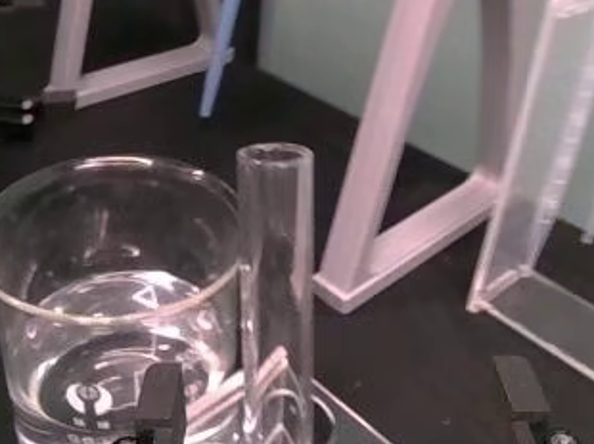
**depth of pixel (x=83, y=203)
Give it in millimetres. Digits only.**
304

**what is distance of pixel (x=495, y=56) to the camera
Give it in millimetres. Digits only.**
421

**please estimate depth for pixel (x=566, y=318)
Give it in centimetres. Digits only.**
40.9

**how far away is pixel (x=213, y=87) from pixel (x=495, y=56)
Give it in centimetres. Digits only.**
16.2

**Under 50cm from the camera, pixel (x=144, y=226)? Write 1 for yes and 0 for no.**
1

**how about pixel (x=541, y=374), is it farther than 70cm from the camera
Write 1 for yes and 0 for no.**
0

